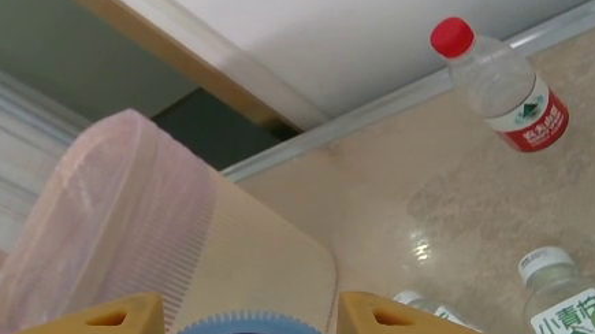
Is the 13 centimeters finger gap wide enough to fit the bottle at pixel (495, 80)?
yes

If the robot picked up the white cap at pixel (547, 256) and carried it over to the bottle, would it move up or down in the image?
up

